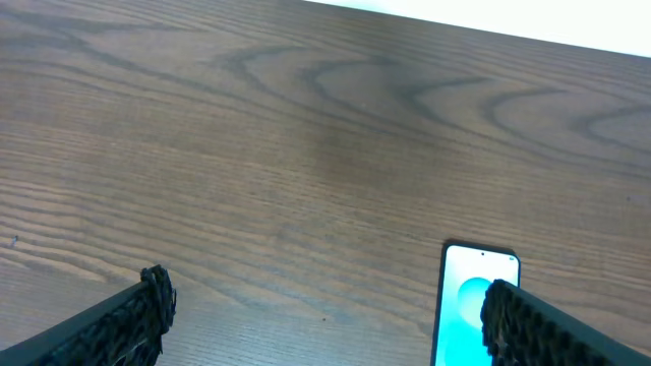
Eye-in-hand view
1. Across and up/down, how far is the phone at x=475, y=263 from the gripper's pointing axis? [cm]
right 14.4, down 14.0
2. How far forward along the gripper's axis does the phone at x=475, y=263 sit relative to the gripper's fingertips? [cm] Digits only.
18.3
